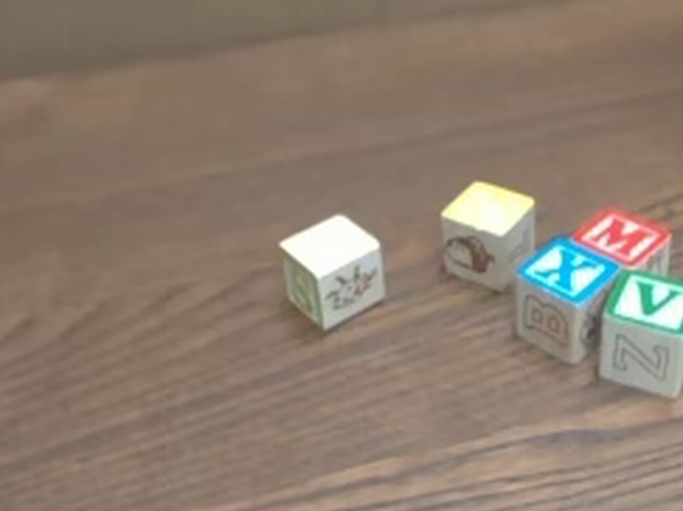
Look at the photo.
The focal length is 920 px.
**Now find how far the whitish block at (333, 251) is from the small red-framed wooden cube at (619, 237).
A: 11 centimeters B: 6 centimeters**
A

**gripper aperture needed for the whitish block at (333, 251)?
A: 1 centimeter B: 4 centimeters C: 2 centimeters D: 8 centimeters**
B

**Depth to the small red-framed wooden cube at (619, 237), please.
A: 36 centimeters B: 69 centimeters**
A

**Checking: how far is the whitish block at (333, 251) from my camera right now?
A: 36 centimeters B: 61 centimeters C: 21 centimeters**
A

